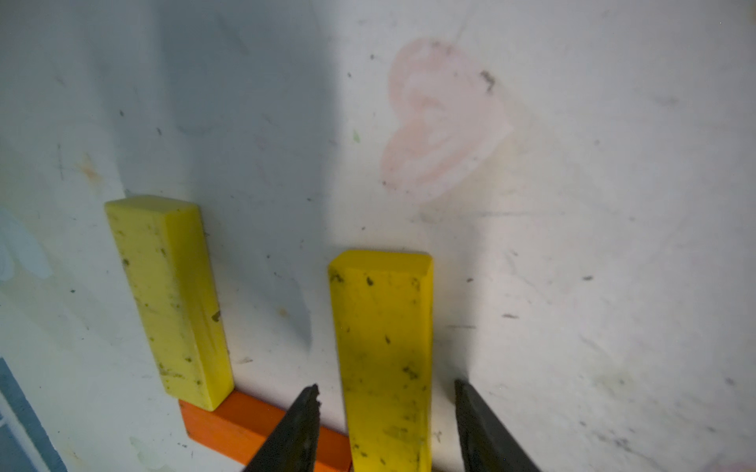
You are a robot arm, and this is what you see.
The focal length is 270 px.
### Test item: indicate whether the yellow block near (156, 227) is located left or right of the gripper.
Left

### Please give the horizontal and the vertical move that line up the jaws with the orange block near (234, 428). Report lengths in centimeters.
6.7 centimeters left, then 3.5 centimeters down

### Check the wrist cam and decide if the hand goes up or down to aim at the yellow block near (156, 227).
Up

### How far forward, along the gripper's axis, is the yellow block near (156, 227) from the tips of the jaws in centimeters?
2.0 centimeters

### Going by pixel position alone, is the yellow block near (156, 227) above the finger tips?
Yes

